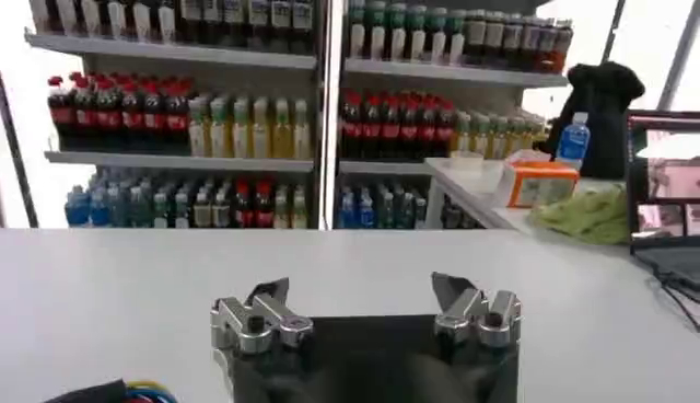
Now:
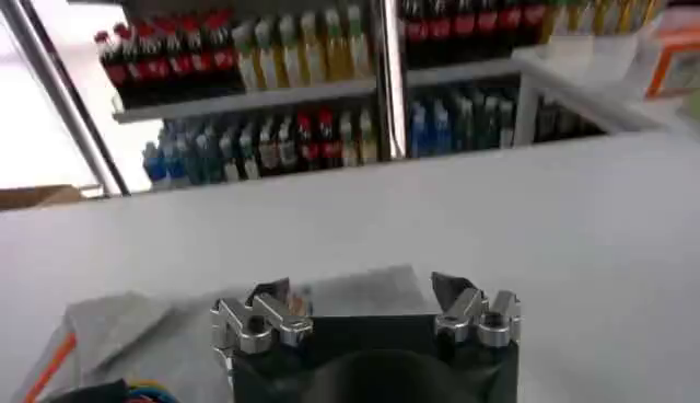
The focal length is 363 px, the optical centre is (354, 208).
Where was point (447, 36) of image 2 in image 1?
[377, 138]
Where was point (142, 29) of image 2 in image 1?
[100, 81]
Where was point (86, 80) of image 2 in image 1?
[17, 114]
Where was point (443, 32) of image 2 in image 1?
[373, 134]
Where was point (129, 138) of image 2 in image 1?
[50, 178]
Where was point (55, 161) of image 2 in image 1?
out of view
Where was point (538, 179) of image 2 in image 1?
[419, 252]
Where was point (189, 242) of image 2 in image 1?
[129, 270]
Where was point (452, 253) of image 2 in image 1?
[347, 296]
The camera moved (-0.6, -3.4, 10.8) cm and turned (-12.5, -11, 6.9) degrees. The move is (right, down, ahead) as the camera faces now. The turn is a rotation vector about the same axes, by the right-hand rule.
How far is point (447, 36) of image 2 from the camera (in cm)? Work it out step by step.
In image 1: (377, 138)
Lens distortion: small
Without the rotation = (377, 138) rotated by (12.5, 11, -6.9) degrees = (438, 40)
Parallax in x = 438 - 447 = -9 px, too small to triangulate
Depth: about 105.9 cm
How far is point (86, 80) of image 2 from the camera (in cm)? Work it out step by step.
In image 1: (17, 114)
Lens distortion: small
Without the rotation = (17, 114) rotated by (12.5, 11, -6.9) degrees = (100, 80)
Parallax in x = 100 - 86 = 14 px
Pixels from centre = 100 - 354 = -254 px
Depth = (focal length * move right - pixels from centre * move ahead) / parallax = (363 * (-0.6) - (-254) * 10.8) / 14 = (-217.8 - (-2743.2)) / 14 = 2525.4 / 14 = 180.4 cm
